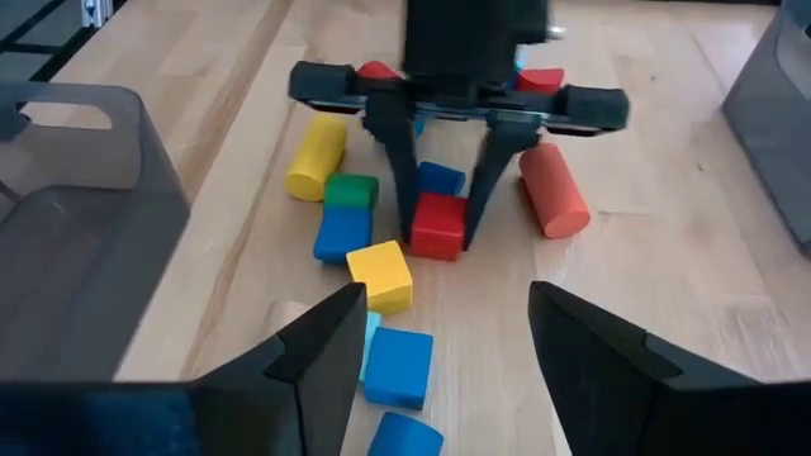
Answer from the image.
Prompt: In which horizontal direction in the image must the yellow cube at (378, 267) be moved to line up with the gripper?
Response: right

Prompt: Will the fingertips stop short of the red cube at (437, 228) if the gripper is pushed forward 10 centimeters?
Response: yes

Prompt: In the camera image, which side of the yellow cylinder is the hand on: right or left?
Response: right

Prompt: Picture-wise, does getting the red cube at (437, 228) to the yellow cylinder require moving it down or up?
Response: up

